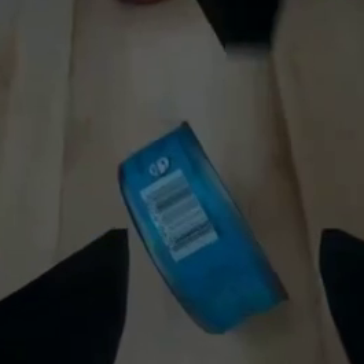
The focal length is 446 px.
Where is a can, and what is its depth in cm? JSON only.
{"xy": [198, 250], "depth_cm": 14.8}
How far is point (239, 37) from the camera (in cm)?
13.7
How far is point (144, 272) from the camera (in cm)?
23.4
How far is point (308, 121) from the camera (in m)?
0.24
